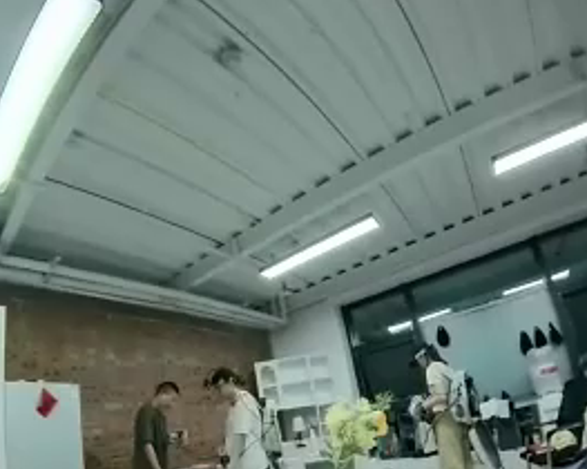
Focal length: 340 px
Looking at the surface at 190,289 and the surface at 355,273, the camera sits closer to the surface at 190,289.
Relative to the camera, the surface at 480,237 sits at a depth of 3.99 m.
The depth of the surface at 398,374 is 4.19 m.
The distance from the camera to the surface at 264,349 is 4.76 m.
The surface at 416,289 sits 4.53 m from the camera.
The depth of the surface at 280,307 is 4.89 m.
